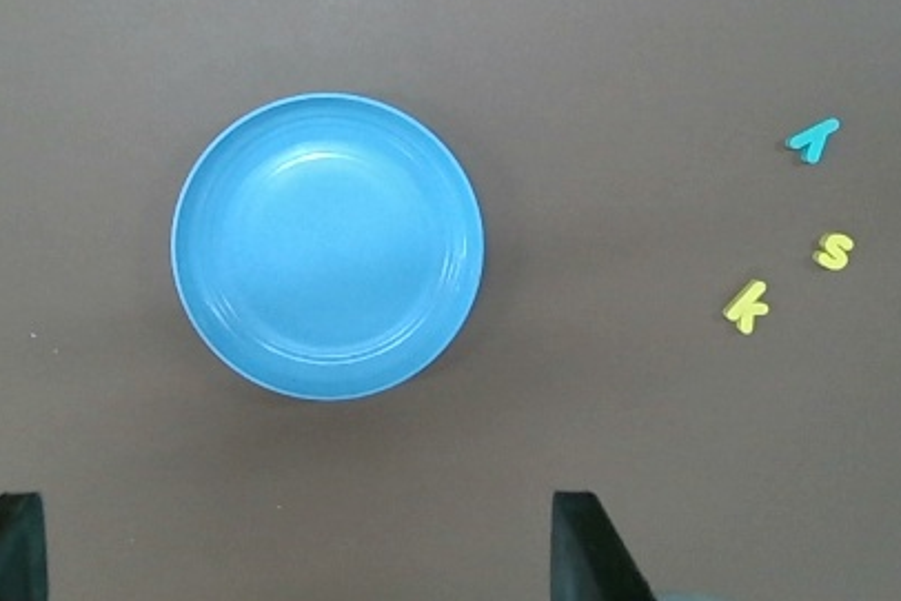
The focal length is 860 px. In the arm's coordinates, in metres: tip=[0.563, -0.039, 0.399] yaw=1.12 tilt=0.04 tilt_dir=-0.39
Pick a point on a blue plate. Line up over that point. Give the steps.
Blue plate: pixel (329, 242)
Going straight down, the gripper lands at: (338, 204)
Error right in the picture ≈ -0.007 m
Error up in the picture ≈ -0.025 m
Picture right, in the arm's axes = (cos(yaw), sin(yaw)) = (cos(1.12), sin(1.12)) = (0.436, 0.900)
Picture up, in the arm's axes = (-sin(yaw), cos(yaw)) = (-0.900, 0.436)
Move = error right * picture right + error up * picture up = -0.007 * (0.436, 0.900) + (-0.025) * (-0.900, 0.436) = (0.019, -0.017) m
Target = tip + move = (0.563, -0.039) + (0.019, -0.017) = (0.582, -0.056) m
Distance to move = sqrt(0.019^2 + (-0.017)^2) = 0.025 m
Lined up to begin with (within 0.02 m)? 0.025 >= 0.02, so no
